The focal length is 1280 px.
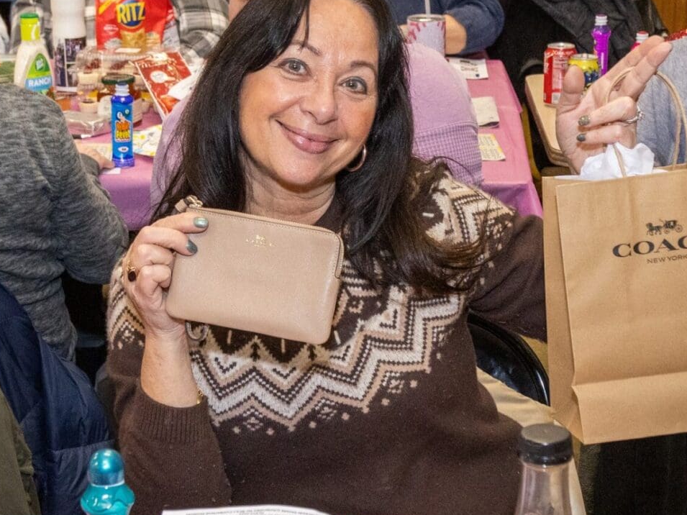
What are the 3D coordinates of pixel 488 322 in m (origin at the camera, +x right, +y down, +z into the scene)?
(0.23, 0.10, 2.02)

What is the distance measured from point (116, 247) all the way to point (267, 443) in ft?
3.60

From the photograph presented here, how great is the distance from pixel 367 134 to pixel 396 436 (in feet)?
1.24

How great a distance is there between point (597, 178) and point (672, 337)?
0.18 meters

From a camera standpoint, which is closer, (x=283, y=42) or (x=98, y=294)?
(x=283, y=42)

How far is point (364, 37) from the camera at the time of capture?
1.58 metres

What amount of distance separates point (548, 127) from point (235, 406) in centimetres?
175

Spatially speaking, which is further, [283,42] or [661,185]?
[283,42]

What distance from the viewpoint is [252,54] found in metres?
1.57

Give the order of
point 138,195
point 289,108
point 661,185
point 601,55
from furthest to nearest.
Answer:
1. point 601,55
2. point 138,195
3. point 289,108
4. point 661,185

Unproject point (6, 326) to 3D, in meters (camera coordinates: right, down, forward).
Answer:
(-0.53, 0.11, 2.04)

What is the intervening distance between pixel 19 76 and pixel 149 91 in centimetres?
35

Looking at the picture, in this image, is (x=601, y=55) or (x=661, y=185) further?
(x=601, y=55)

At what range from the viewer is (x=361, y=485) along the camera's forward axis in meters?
1.58

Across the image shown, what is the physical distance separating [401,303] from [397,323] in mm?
25

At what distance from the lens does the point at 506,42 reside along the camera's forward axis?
4535 mm

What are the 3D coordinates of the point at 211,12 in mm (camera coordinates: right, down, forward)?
(-388, -722, 3821)

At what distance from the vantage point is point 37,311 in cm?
256

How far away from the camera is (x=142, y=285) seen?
135 centimetres

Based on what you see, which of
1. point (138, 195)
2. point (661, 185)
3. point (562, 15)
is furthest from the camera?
point (562, 15)

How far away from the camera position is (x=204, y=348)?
5.10 ft

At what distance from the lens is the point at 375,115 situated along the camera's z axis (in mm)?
1634

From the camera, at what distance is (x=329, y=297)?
1.26 m
